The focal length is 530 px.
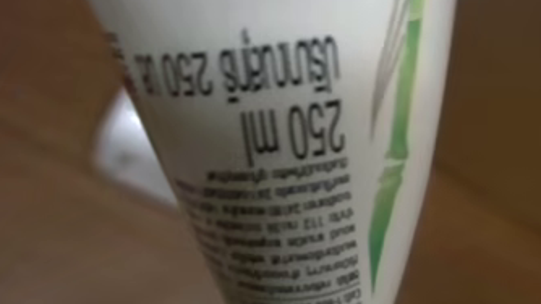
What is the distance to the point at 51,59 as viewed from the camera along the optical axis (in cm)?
40.2

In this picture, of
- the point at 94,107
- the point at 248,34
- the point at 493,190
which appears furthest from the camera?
the point at 493,190

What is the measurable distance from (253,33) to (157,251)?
343 mm

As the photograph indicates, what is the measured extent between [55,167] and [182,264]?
0.355 feet

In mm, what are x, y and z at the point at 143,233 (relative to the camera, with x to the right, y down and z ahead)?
(-88, 58, 377)

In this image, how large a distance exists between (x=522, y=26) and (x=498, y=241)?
229mm

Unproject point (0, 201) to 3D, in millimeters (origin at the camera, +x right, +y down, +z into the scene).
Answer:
(-172, 32, 357)

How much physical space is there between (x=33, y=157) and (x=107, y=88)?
73 mm

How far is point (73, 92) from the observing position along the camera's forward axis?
39.8 cm

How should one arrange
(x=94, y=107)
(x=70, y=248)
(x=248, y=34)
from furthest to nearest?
(x=94, y=107), (x=70, y=248), (x=248, y=34)

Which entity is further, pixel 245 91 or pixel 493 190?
pixel 493 190

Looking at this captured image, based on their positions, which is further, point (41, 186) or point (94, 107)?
point (94, 107)

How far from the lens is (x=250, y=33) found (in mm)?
51

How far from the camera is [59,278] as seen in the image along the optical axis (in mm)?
350

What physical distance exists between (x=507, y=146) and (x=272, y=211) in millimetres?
410

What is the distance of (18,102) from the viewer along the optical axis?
38.3 centimetres

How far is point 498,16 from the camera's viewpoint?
1.082 ft

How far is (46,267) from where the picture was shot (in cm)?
35.0

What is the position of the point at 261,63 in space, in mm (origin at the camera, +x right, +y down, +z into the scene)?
(-1, -8, 51)

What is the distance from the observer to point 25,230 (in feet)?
1.16

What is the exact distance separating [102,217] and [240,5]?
0.35m

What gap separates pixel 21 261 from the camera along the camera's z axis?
347 millimetres

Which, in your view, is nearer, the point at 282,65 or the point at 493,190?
the point at 282,65
